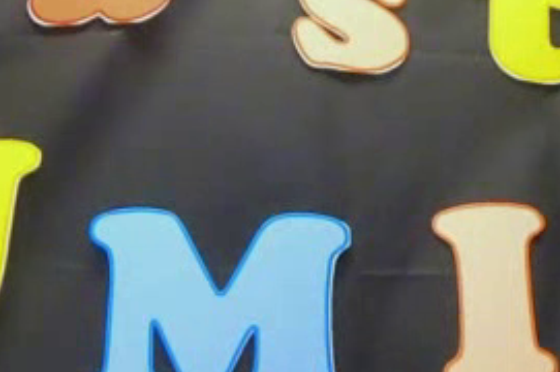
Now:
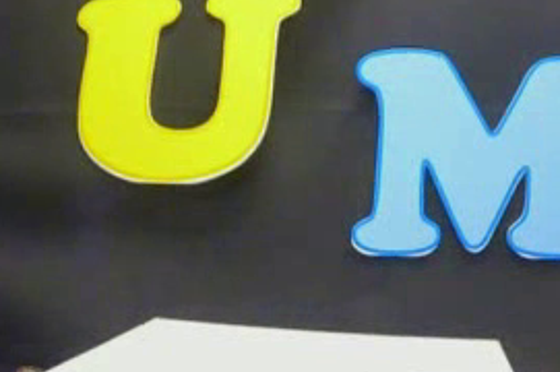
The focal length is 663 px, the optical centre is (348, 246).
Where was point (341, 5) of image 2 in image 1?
[85, 160]
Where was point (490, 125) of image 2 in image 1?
[219, 284]
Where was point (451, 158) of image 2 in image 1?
[179, 318]
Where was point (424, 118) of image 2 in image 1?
[153, 279]
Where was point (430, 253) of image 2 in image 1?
out of view
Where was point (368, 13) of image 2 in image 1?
[110, 168]
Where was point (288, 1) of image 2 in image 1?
[30, 157]
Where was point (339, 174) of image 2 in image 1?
[74, 332]
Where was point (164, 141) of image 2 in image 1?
out of view
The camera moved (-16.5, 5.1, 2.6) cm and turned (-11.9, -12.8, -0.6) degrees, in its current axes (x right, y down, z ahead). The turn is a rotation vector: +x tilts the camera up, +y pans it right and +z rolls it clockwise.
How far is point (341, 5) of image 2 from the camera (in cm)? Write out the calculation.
Same point in image 1: (85, 160)
Lens distortion: too large to triangulate
Depth ≈ 85.7 cm
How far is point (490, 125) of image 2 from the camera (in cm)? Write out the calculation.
Same point in image 1: (219, 284)
Lens distortion: too large to triangulate
Depth ≈ 84.6 cm
